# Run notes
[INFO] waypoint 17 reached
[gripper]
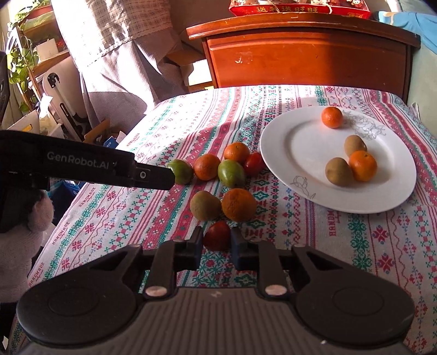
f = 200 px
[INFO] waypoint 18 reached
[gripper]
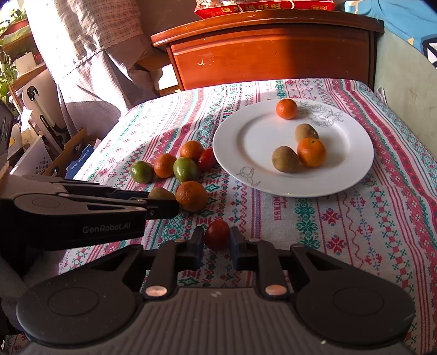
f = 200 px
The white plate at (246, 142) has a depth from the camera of 258 mm.
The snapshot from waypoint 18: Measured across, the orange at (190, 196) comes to 29 mm.
